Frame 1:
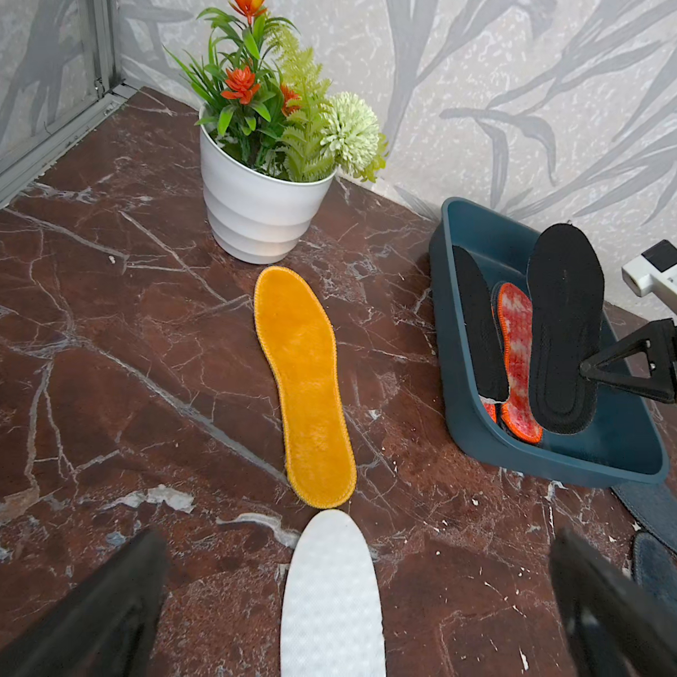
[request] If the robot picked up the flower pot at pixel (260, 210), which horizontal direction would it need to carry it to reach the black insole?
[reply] Right
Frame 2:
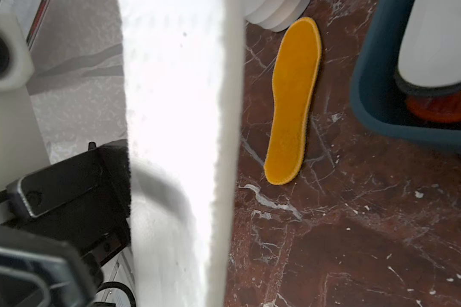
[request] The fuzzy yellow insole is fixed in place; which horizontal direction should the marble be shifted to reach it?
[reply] Left
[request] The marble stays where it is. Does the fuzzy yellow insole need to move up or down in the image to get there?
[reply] Down
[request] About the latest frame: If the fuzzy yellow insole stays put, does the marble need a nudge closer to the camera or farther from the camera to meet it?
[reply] Farther
